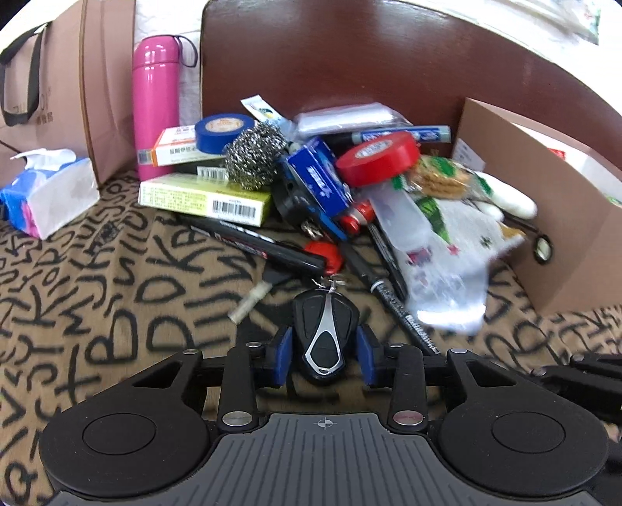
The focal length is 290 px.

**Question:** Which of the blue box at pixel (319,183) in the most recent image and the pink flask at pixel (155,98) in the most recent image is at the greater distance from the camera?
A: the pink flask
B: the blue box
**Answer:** A

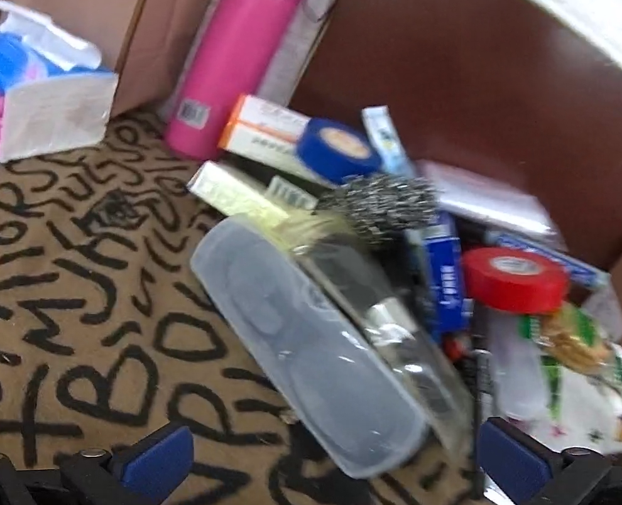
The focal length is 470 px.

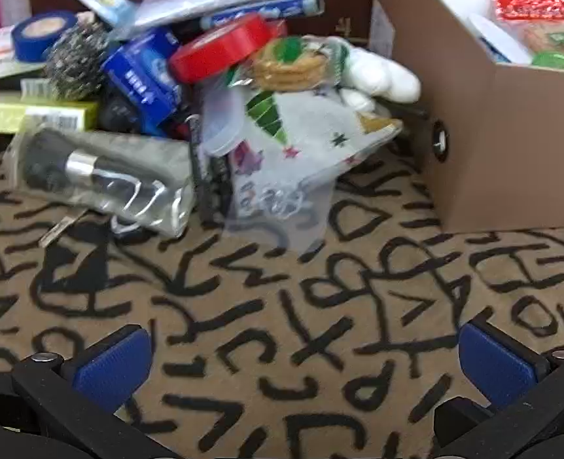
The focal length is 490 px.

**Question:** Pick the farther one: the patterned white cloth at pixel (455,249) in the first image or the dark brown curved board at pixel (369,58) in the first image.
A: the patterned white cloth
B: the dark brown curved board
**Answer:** B

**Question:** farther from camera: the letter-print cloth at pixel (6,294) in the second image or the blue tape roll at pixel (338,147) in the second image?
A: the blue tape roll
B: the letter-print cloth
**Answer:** A

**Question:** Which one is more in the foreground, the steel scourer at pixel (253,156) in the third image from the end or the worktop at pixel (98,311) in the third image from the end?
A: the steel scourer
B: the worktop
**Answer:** B

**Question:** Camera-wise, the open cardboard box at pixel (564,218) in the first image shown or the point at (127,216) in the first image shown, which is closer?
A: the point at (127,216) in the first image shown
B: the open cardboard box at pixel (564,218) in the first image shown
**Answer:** B

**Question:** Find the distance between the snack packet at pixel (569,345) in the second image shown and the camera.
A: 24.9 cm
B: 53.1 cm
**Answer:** A

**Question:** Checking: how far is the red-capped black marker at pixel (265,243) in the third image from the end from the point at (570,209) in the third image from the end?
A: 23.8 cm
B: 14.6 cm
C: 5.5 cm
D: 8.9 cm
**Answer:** A

